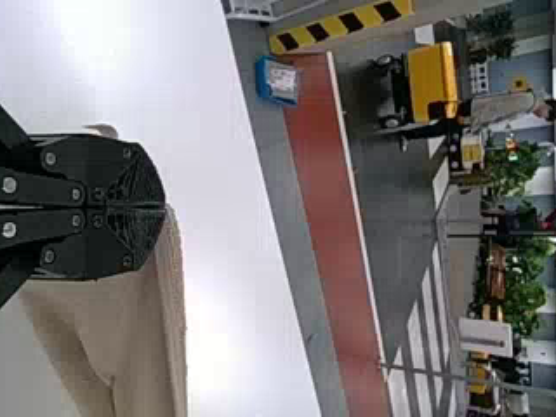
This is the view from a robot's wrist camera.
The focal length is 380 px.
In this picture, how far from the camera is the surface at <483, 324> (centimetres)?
702.1cm
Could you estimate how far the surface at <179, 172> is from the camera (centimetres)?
47.2cm
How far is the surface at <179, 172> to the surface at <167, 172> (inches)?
0.8in
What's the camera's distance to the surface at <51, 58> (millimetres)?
347mm
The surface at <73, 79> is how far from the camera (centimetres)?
36.4cm
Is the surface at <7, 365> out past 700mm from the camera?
no
